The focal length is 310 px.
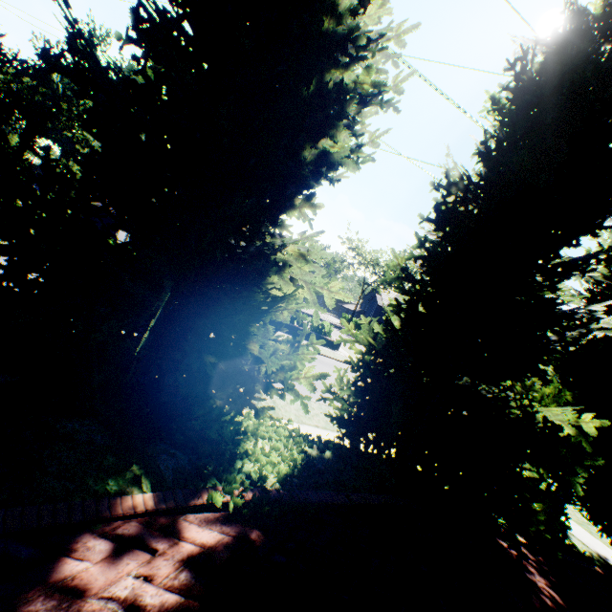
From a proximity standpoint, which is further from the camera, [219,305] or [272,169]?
[272,169]

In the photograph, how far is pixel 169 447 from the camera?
3289 millimetres

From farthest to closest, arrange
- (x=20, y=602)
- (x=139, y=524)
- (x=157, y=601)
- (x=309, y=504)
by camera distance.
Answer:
(x=309, y=504) > (x=139, y=524) > (x=157, y=601) > (x=20, y=602)

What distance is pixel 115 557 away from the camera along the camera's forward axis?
203cm

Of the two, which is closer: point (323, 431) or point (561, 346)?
point (561, 346)

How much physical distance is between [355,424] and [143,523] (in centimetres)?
429

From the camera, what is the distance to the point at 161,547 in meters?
2.25

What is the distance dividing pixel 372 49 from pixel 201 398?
15.2 feet

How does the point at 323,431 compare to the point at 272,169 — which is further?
the point at 323,431

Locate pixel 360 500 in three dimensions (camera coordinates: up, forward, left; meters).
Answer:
(-2.60, 4.08, -0.73)

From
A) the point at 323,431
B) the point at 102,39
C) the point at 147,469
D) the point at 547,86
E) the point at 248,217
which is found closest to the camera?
the point at 147,469

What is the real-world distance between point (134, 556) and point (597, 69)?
8936 millimetres

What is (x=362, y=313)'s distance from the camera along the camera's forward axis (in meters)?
71.8

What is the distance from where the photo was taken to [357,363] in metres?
5.41

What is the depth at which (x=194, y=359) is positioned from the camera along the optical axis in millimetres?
3123

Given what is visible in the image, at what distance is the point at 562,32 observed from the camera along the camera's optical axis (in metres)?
5.95

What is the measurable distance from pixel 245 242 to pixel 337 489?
3686 millimetres

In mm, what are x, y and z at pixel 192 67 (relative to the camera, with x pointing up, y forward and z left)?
(2082, 2670, 989)

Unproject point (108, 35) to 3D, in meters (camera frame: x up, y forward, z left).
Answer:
(56.06, 63.50, 40.98)

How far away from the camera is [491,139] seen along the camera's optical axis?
6.47 metres

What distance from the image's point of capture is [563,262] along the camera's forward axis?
206 inches

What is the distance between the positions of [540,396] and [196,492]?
674 cm

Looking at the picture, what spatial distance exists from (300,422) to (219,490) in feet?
20.2
